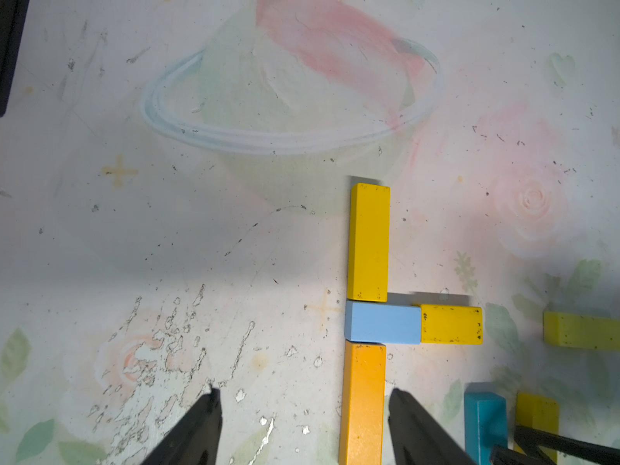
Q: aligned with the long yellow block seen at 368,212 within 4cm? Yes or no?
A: No
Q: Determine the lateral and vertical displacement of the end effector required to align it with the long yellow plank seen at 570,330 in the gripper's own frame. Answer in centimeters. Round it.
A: Move 25cm right and 8cm down.
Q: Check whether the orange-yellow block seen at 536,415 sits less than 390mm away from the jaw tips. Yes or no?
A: Yes
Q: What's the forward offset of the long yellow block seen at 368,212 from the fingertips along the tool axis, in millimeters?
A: Looks like 140mm.
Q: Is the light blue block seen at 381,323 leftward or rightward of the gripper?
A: The answer is right.
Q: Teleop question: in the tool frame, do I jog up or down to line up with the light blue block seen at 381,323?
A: Go down.
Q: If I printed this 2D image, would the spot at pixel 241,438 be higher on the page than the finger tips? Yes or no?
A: No.
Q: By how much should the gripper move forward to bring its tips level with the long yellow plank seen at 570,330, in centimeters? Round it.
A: I'd say 12cm.
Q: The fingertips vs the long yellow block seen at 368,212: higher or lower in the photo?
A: The fingertips are lower in the photo.
